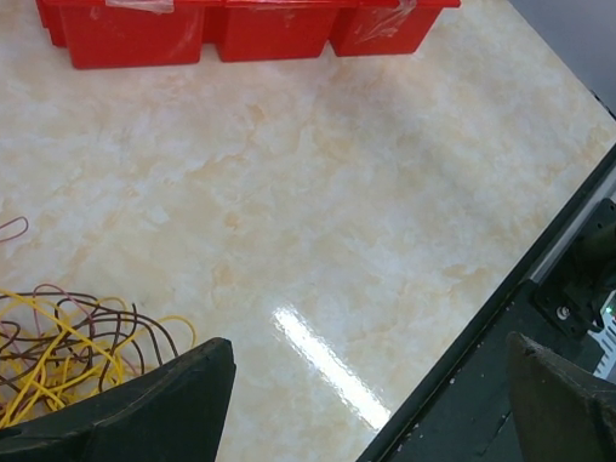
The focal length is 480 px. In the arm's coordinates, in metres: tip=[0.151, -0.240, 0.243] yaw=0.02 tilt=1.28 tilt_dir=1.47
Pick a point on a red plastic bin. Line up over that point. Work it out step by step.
Red plastic bin: pixel (383, 26)
Spot straight below the gripper: (252, 422)
Error right in the picture ≈ 0.082 m
Error up in the picture ≈ 0.373 m
Picture right, in the arm's axes = (cos(yaw), sin(yaw)) = (cos(0.02), sin(0.02)) = (1.000, 0.020)
Picture up, in the arm's axes = (-sin(yaw), cos(yaw)) = (-0.020, 1.000)
Move = error right × picture right + error up × picture up = 0.082 × (1.000, 0.020) + 0.373 × (-0.020, 1.000) = (0.075, 0.375) m
Goal = tip + move = (0.151, -0.240) + (0.075, 0.375) = (0.226, 0.135) m
Length of the move = √(0.075² + 0.375²) = 0.382 m
Lined up already (within 0.02 m)? 0.382 ≥ 0.02, so no
